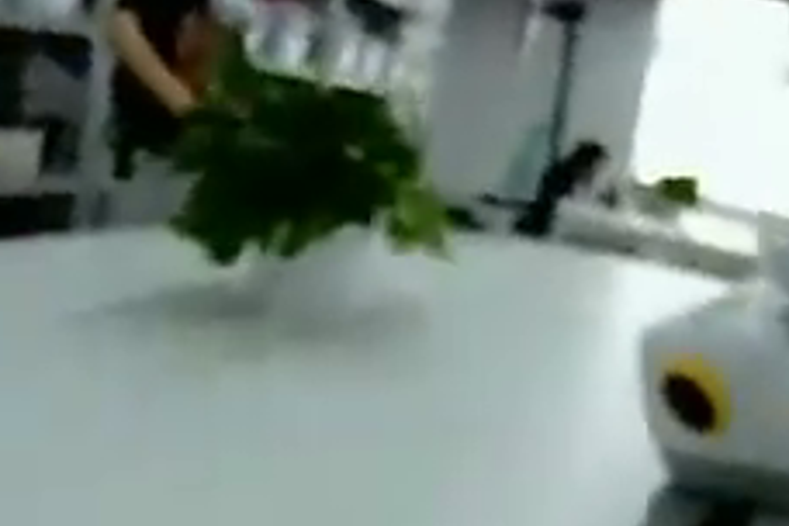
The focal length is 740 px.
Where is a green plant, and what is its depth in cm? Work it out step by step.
Location: (288, 157)
Opposite edges: (175, 159), (418, 151)
Size in the image = sqrt((418 - 175)**2 + (159 - 151)**2) = 243 px
Real size ~ 27.9 cm
Depth = focal length * real size / size in the image = 740 * 27.9 / 243 = 85.0 cm
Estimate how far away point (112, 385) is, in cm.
61.0
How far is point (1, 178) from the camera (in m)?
2.20
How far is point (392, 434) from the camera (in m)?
0.61
